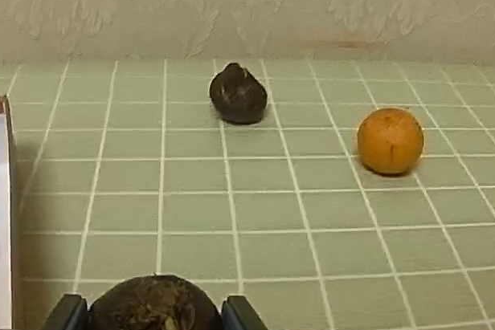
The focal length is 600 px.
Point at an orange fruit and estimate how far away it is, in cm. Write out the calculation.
Position in the image: (392, 139)
Opposite edges: (390, 107), (390, 174)
Size in pixels = 174 - 107 = 67 px
True size ~ 3.9 cm
Distance from the camera = focal length * true size / size in pixels = 600 * 3.9 / 67 = 34.9 cm
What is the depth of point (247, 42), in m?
0.491
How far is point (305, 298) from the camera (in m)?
0.260
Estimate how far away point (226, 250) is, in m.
0.290
